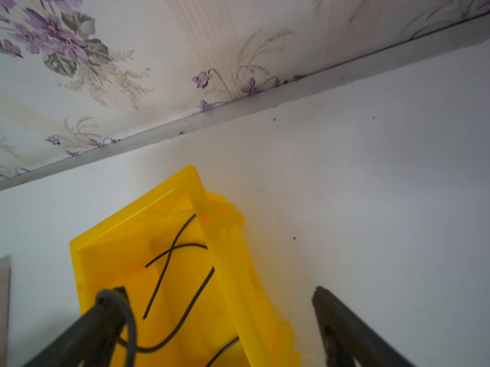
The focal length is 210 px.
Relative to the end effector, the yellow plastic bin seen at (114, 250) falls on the left.
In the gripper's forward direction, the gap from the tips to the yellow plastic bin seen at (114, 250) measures seven centimetres.
